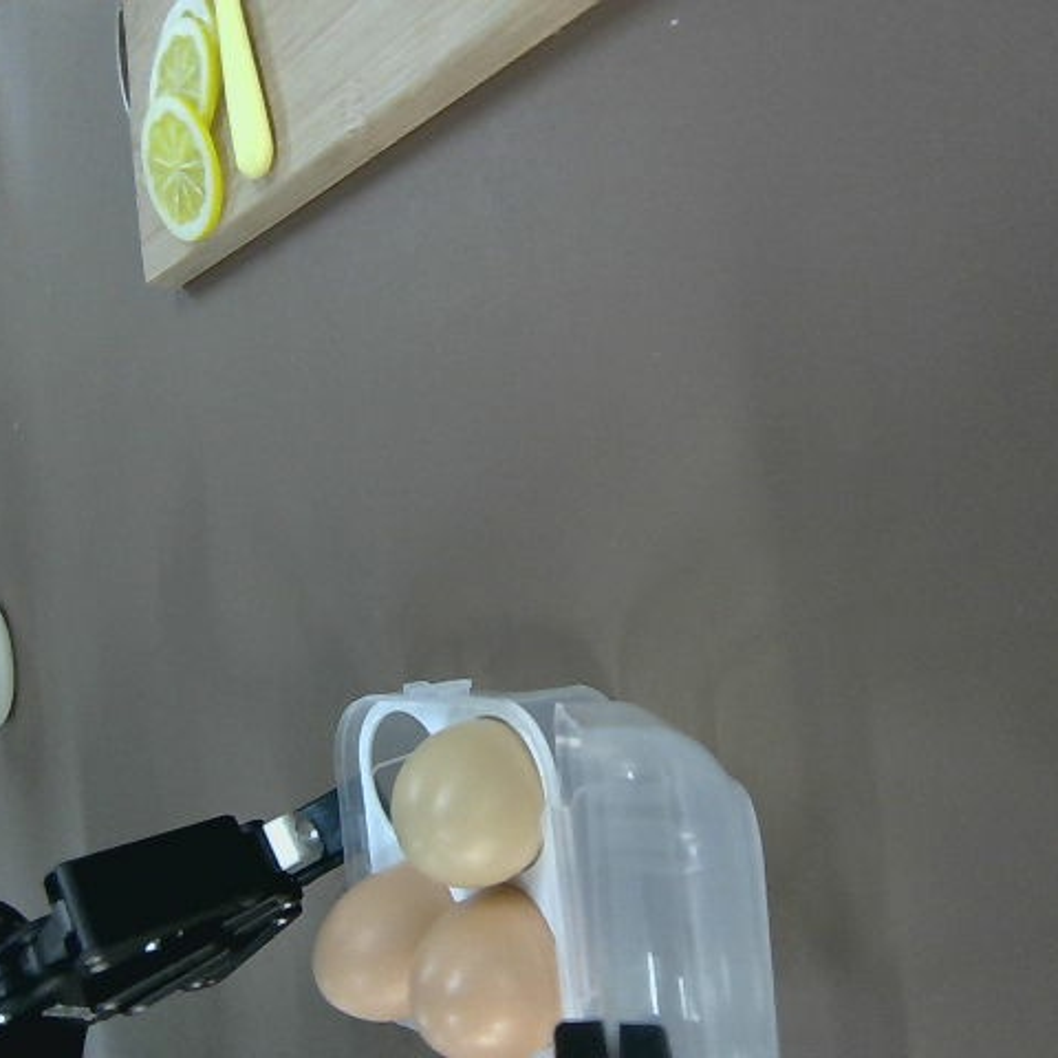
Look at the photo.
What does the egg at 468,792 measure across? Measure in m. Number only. 0.041
